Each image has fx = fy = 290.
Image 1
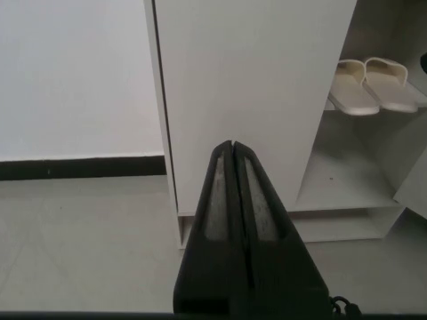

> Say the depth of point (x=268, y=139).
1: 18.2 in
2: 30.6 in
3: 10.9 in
1
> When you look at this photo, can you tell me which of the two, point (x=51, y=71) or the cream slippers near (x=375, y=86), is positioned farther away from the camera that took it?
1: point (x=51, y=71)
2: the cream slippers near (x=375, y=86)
1
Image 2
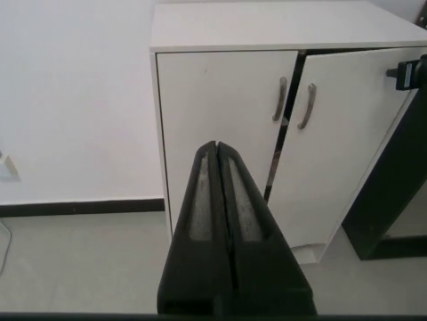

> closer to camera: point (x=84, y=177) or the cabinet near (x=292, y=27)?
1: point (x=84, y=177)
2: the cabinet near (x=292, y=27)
2
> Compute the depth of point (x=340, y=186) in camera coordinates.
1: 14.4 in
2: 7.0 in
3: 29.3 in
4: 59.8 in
3
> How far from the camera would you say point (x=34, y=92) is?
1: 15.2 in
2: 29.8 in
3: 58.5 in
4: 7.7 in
2
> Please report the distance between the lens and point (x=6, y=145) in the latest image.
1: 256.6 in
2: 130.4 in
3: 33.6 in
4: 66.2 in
3
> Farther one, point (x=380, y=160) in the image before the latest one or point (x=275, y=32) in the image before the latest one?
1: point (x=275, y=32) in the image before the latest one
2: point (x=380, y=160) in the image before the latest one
2
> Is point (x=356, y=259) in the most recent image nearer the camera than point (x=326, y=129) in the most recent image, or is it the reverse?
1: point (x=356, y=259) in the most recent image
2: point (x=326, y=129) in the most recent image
2
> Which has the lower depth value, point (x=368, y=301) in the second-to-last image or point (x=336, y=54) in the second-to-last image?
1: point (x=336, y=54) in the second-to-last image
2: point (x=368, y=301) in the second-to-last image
1
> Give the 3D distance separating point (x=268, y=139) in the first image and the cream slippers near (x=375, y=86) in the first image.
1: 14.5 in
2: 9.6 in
2
